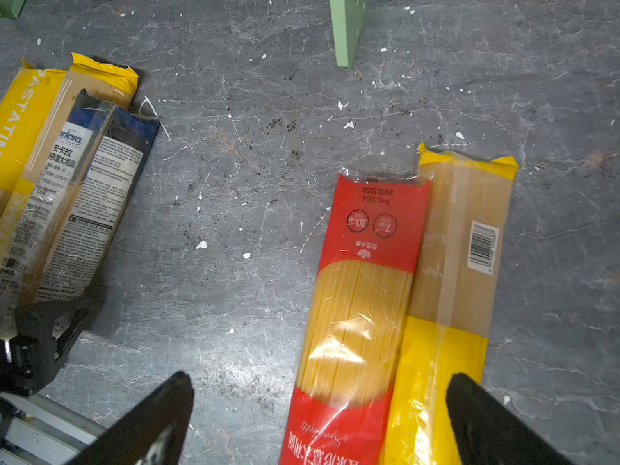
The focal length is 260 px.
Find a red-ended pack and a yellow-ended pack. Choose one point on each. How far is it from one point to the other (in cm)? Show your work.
Red-ended pack: at (341, 399), depth ≈ 20.7 cm
Yellow-ended pack: at (445, 340), depth ≈ 19.7 cm
Difference in the image plane ≈ 9.1 cm
Depth difference = 20.7 - 19.7 = 1.0 cm
Straight-line distance = √(difference in the image plane² + depth difference²) = √(9.1² + 1.0²) = 9.2 cm
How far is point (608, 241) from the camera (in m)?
0.23
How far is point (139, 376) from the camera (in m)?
0.27
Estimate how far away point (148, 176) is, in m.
0.30
